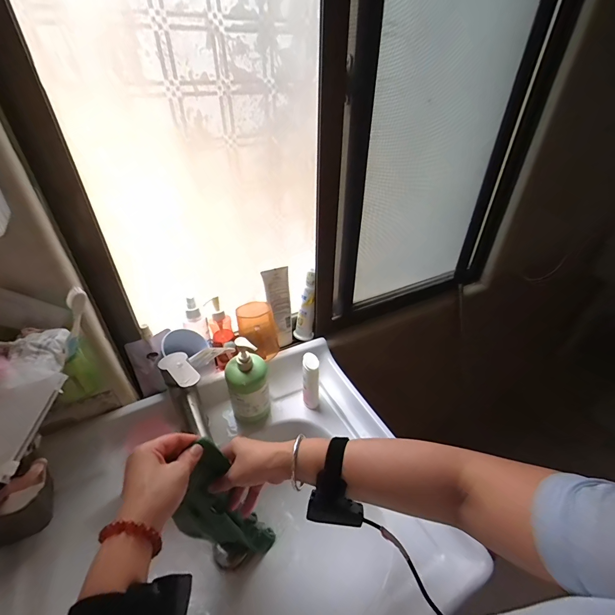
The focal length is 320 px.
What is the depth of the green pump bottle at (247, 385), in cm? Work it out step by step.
Edges: (243, 337), (250, 424)
Physical span ≈ 15.6 cm
Span in the image = √((250 - 243)² + (424 - 337)²) = 87 px
Depth = focal length × physical span / span in the image = 320 × 15.6 / 87 = 57.4 cm
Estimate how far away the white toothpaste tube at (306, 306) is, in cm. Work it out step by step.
Edges: (309, 270), (305, 341)
Physical span ≈ 15.9 cm
Span in the image = √((309 - 305)² + (341 - 270)²) = 71 px
Depth = focal length × physical span / span in the image = 320 × 15.9 / 71 = 71.7 cm
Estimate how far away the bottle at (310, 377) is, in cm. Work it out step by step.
Edges: (310, 352), (310, 409)
Physical span ≈ 10.9 cm
Span in the image = 409 - 352 = 57 px
Depth = focal length × physical span / span in the image = 320 × 10.9 / 57 = 61.2 cm
